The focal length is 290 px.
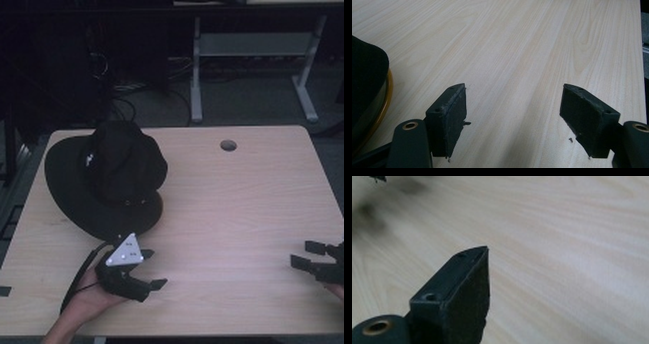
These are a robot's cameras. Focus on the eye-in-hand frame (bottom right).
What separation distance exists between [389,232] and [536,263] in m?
0.21

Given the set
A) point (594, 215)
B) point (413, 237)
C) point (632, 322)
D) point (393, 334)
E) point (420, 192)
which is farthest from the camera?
point (420, 192)

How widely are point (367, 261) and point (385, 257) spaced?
0.03m

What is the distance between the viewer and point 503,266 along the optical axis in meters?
0.22

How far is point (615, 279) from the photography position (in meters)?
0.17

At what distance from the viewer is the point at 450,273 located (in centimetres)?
8.4

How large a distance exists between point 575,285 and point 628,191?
0.09 m

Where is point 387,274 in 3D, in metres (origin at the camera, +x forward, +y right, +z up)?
(0.298, -0.105, -0.013)

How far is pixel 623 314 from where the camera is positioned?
15.2cm

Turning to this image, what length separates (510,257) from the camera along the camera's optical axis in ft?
0.74

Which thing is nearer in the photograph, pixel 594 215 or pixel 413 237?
pixel 594 215

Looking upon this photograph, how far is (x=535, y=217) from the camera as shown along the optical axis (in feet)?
0.78

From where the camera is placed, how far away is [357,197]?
482mm

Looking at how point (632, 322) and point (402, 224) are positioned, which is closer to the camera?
point (632, 322)

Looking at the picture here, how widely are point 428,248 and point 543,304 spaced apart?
0.15 meters

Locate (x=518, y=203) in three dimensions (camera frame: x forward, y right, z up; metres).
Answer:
(0.263, 0.017, 0.052)

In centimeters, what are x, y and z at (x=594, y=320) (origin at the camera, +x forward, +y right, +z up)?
(15.9, 5.3, -3.5)

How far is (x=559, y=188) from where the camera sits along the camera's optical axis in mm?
247

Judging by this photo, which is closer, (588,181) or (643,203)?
(643,203)

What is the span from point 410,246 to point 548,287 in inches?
6.79

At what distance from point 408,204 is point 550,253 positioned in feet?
0.77

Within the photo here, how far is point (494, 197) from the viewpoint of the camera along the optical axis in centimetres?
28.9

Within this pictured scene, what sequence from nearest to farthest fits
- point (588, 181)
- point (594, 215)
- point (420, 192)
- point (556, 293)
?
1. point (556, 293)
2. point (594, 215)
3. point (588, 181)
4. point (420, 192)
